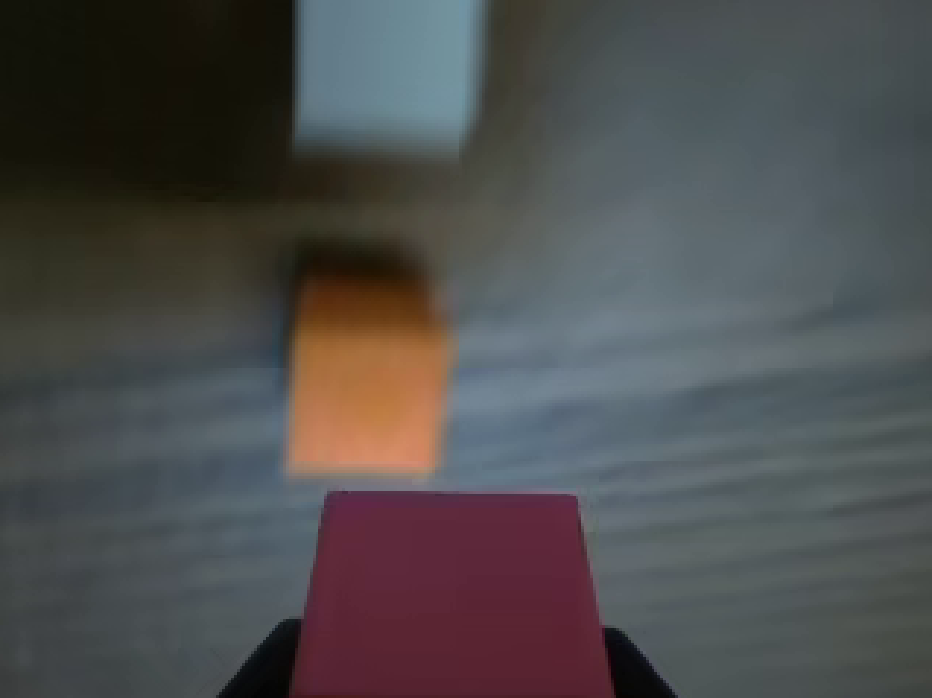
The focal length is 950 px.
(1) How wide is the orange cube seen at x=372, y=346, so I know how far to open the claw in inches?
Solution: 1.0
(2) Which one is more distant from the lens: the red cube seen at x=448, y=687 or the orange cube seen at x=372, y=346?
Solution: orange cube
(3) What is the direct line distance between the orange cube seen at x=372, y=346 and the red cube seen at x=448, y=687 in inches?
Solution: 3.5
